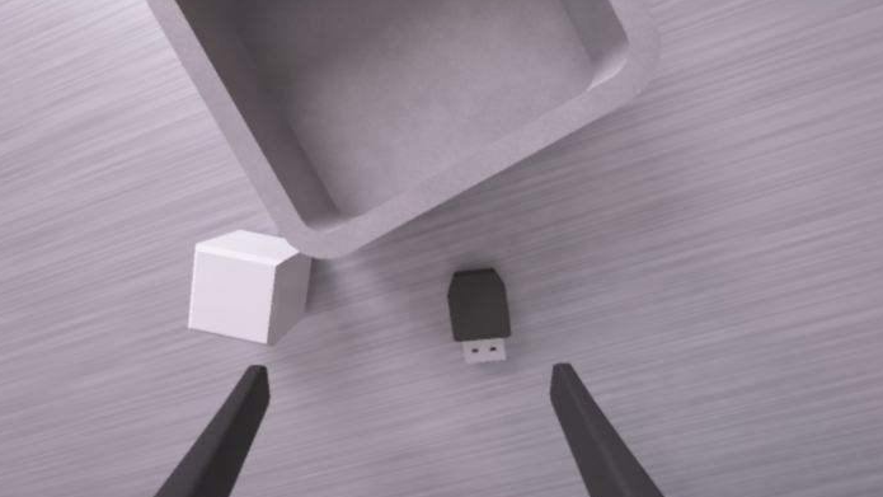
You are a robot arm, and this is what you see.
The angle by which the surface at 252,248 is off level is 89°.
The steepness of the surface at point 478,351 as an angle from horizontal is 0°.
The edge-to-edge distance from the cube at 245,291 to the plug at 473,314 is 5.1 cm.
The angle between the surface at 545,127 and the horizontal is 0°.
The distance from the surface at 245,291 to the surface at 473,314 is 7.3 cm.
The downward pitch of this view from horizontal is 77°.
